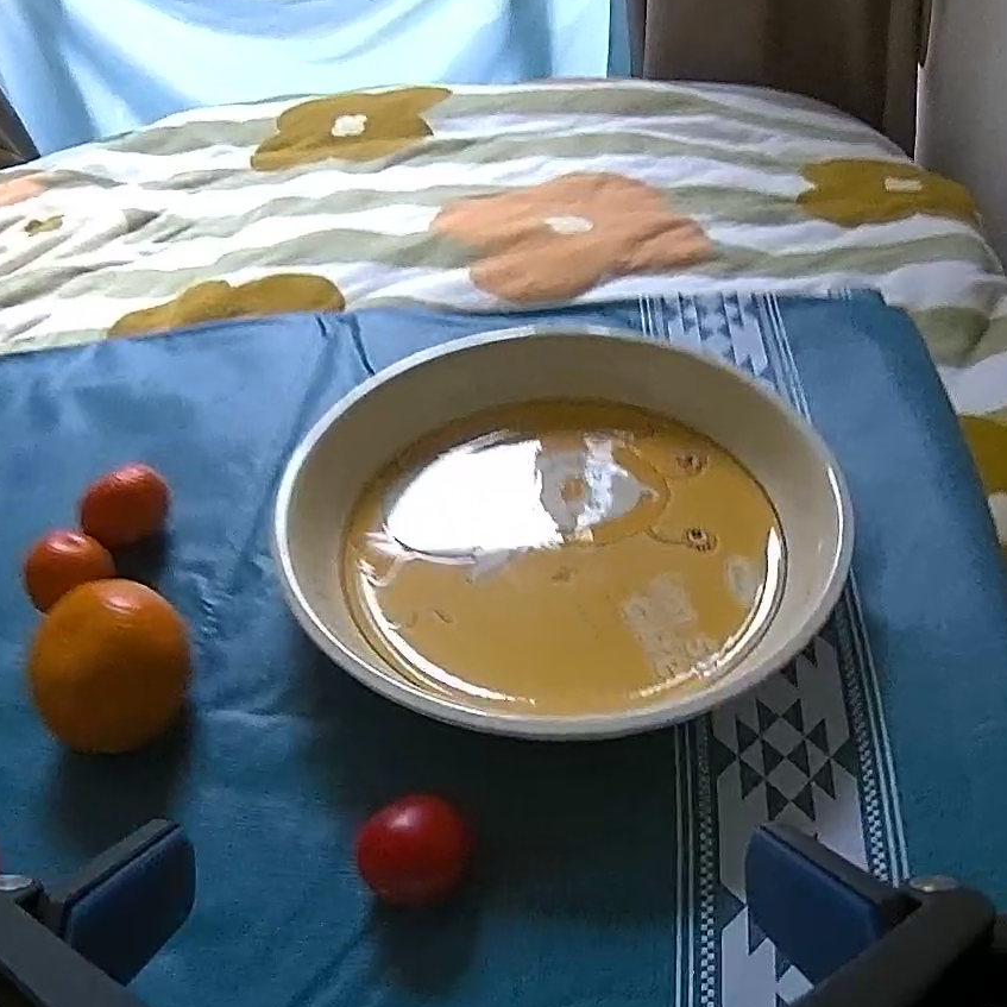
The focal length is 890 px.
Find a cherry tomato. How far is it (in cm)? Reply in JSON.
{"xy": [411, 848], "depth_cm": 23.5}
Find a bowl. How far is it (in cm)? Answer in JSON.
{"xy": [828, 485], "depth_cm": 29.3}
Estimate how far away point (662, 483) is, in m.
0.34
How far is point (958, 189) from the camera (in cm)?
89.1
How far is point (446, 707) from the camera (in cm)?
24.7
